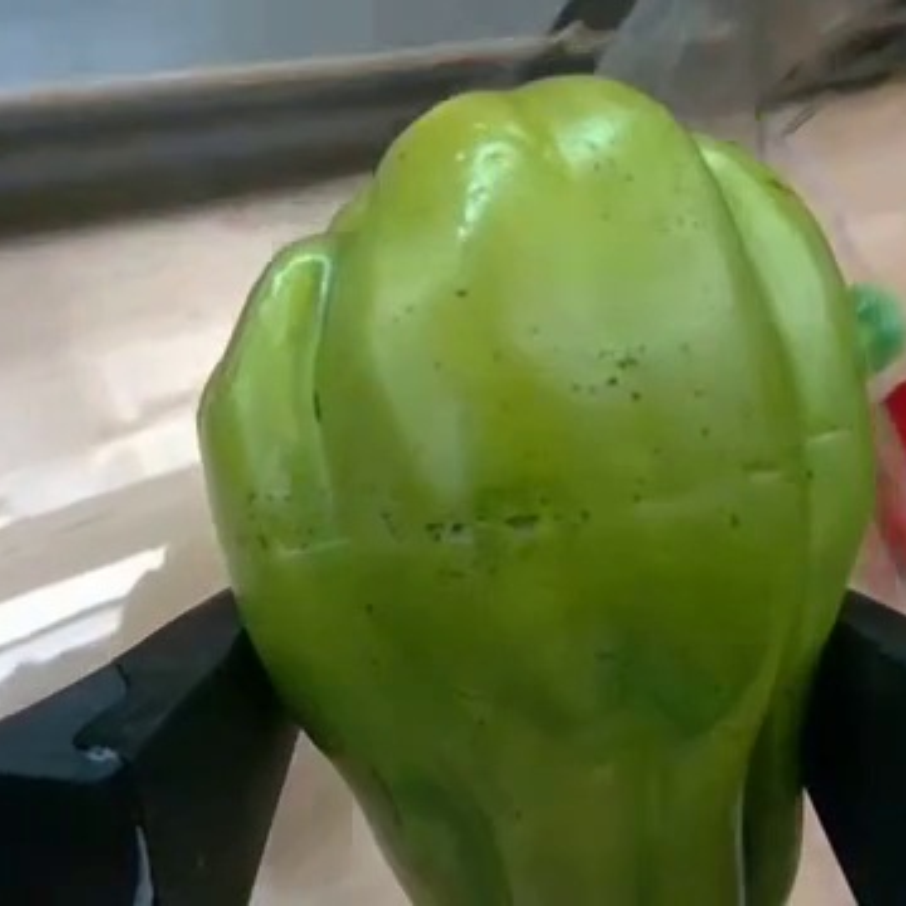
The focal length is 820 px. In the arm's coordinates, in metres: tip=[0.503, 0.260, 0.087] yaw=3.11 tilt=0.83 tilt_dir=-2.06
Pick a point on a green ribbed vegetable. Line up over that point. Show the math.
Green ribbed vegetable: pixel (547, 479)
Spot straight below the gripper: (515, 604)
Offset right in the image ≈ -0.020 m (measured parallel to the ground, though from here the point appears right of the landing spot)
Offset up in the image ≈ 0.002 m
Image right, in the arm's axes = (cos(yaw), sin(yaw)) = (cos(3.11), sin(3.11)) = (-1.000, 0.032)
Image up, in the arm's axes = (-sin(yaw), cos(yaw)) = (-0.032, -1.000)
Move = offset right · image right + offset up · image up = -0.020 · (-1.000, 0.032) + 0.002 · (-0.032, -1.000) = (0.020, -0.003) m
Goal = tip + move = (0.503, 0.260) + (0.020, -0.003) = (0.523, 0.257) m
Distance to move = √(0.020² + (-0.003)²) = 0.02022 m
Lined up before moving (within 0.02 m)? 0.02022 ≥ 0.02, so no
